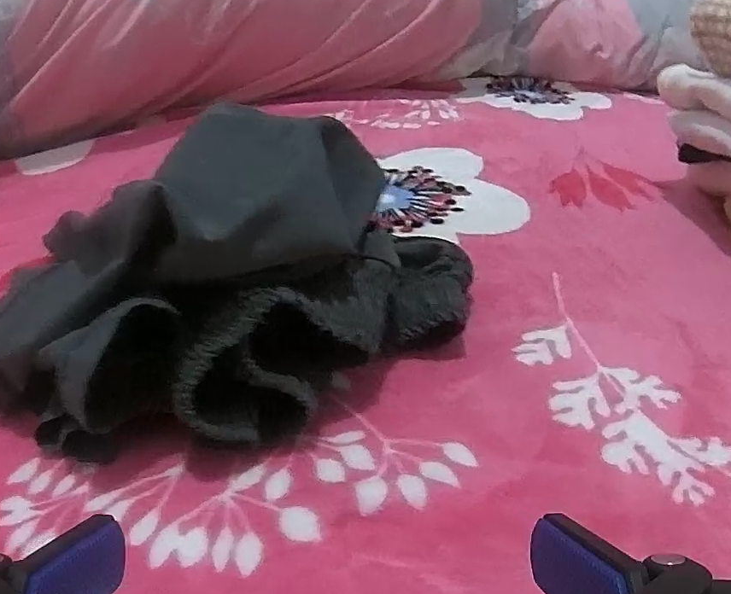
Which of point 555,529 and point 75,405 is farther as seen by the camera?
point 75,405

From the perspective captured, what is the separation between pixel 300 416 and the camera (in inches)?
10.67

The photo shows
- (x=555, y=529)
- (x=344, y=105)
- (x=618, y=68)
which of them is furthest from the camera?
(x=618, y=68)

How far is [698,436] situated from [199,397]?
23.0 centimetres

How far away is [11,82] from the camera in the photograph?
0.58 m

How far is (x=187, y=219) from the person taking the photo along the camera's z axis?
0.771 ft

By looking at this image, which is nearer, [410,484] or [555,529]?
[555,529]

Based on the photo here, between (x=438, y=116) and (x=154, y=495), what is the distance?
0.57 meters

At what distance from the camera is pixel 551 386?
303 mm

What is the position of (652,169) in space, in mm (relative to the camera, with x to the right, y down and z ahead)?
(295, -137, 600)

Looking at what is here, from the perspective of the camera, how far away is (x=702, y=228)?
49.2 cm

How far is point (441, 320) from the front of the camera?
321 millimetres

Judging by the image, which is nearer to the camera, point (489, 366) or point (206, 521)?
point (206, 521)

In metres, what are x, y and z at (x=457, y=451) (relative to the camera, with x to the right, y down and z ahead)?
(0.040, 0.066, 0.267)

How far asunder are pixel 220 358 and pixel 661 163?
547 mm

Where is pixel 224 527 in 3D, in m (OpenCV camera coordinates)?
(-0.056, 0.091, 0.237)

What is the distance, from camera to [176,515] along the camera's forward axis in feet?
0.79

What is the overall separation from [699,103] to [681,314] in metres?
0.21

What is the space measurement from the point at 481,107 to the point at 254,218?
0.57 meters

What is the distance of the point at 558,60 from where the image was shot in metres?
0.83

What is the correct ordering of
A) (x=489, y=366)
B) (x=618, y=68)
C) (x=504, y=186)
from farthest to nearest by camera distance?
(x=618, y=68) > (x=504, y=186) > (x=489, y=366)

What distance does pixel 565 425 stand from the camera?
27.7 centimetres

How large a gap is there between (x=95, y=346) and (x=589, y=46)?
2.685 feet
